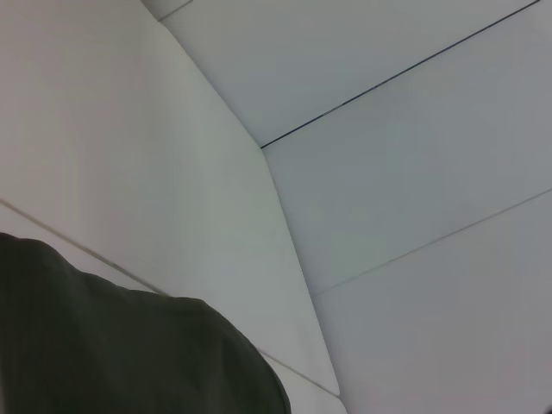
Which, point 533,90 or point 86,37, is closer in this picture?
point 86,37

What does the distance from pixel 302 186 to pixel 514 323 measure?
486mm

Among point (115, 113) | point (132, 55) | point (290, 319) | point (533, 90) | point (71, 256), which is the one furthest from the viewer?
point (533, 90)

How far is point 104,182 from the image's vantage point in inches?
18.56

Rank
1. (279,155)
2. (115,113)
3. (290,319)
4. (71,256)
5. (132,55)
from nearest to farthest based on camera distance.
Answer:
(71,256), (115,113), (132,55), (290,319), (279,155)

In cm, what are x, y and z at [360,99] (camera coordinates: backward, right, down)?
(-113.3, 19.3, -23.9)

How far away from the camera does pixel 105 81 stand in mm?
572

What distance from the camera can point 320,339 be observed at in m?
0.92

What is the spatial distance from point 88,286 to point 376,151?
787 millimetres

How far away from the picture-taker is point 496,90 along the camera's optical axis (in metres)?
0.98

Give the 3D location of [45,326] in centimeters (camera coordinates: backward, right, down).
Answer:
(-32.3, -13.7, 7.1)

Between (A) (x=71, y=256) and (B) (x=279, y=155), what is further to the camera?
(B) (x=279, y=155)

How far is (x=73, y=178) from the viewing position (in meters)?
0.43

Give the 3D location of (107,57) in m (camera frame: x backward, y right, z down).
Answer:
(-0.607, -0.186, -0.176)

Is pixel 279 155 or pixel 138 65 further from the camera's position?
pixel 279 155

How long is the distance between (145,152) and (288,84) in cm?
56.0

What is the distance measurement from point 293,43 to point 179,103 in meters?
0.32

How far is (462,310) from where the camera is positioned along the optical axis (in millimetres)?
857

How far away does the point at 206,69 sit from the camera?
1.00 meters

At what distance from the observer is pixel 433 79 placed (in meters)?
1.06

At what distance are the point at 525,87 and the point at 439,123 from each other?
158 millimetres

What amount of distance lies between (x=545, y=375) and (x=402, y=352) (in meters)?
0.21

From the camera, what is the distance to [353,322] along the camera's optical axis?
0.94m
